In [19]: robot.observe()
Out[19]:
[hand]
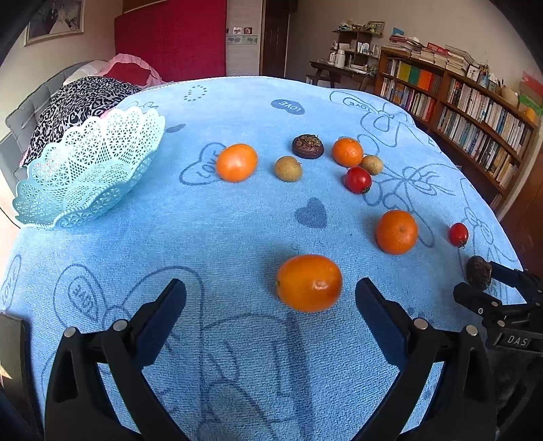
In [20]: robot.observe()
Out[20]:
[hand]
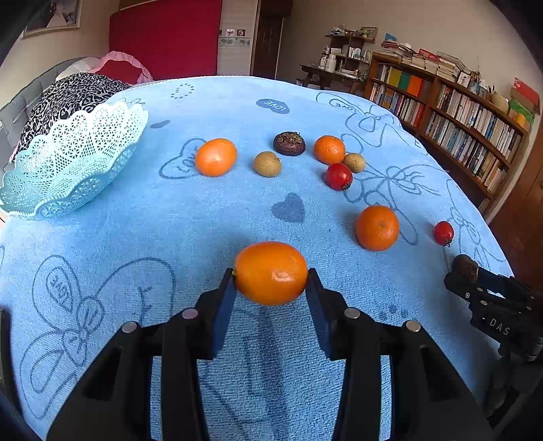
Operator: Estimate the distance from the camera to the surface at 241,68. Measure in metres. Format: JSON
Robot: {"result_m": 2.827}
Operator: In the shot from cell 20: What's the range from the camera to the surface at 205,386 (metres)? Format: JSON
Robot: {"result_m": 0.082}
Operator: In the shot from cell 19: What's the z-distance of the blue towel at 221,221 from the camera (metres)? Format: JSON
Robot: {"result_m": 0.173}
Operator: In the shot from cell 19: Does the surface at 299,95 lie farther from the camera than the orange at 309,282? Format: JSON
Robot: {"result": true}
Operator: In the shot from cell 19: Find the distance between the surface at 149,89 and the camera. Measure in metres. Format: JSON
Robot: {"result_m": 0.385}
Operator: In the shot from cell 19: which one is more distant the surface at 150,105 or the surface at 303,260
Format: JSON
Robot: {"result": "surface at 150,105"}
